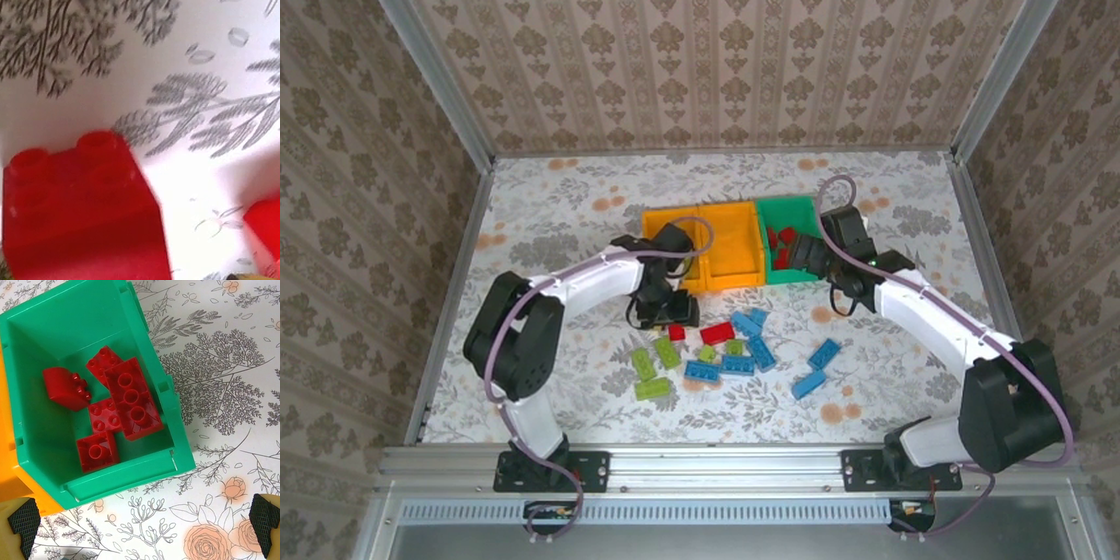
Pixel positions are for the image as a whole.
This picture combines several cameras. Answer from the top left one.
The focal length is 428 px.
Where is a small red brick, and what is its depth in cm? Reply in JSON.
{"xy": [86, 254], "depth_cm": 8.1}
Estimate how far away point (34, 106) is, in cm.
10.2
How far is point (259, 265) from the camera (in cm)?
13.3
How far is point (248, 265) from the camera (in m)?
0.140
